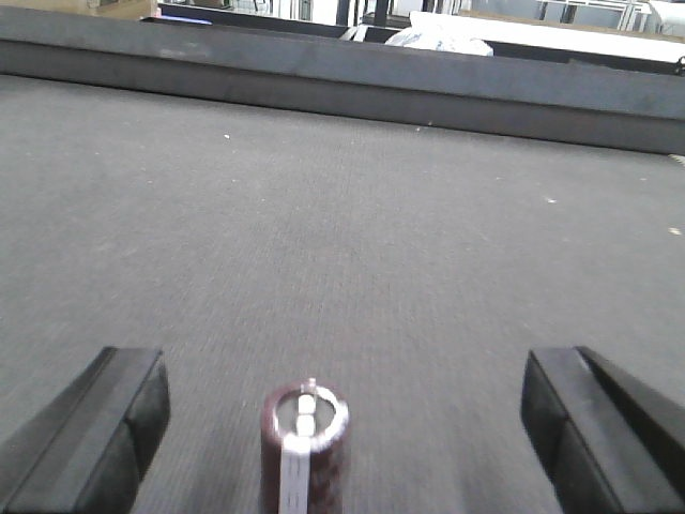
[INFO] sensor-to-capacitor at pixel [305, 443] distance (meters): 0.164
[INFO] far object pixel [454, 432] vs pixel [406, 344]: pixel [406, 344]
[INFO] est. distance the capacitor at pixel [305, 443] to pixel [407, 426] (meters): 0.093
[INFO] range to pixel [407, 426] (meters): 0.244
